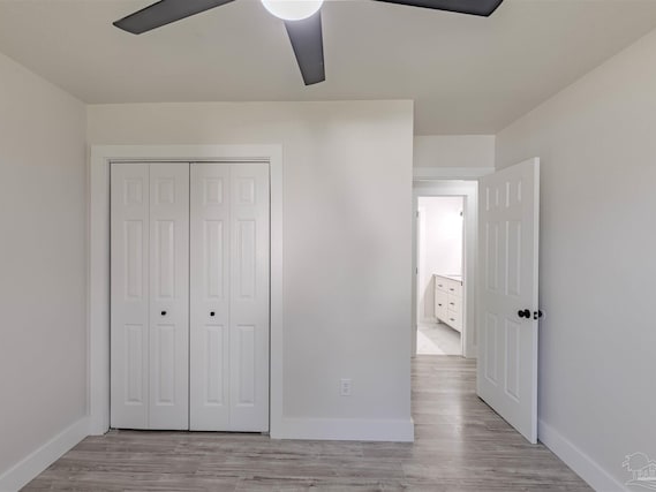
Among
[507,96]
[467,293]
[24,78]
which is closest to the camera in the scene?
[24,78]

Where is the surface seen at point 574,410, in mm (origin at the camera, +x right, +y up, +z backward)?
(1497, -1003, -2055)

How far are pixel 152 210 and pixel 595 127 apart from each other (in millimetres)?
2832

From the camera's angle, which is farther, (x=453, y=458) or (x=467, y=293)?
(x=467, y=293)

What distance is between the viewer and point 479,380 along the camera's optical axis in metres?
2.99

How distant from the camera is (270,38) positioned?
1.58m

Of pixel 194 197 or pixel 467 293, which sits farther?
pixel 467 293

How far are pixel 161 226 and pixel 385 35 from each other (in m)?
1.85

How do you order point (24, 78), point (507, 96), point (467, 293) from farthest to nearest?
point (467, 293) > point (507, 96) > point (24, 78)

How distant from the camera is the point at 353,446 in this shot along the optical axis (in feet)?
7.20

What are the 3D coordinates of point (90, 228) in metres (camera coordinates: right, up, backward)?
(-1.67, 0.12, -2.27)

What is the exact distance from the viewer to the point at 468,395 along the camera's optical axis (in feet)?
9.89

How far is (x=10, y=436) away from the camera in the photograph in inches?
67.6

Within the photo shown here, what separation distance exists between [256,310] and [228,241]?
1.73 ft

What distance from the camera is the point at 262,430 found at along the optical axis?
232 cm

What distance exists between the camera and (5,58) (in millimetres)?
1681

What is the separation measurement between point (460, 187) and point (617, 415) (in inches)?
110

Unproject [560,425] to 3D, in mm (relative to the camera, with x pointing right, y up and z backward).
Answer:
(1486, -1150, -2159)

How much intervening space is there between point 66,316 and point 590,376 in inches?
127

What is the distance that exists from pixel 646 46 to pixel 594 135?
0.45 metres

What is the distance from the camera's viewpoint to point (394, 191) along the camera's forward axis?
2.26 m

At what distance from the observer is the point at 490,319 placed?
9.20ft
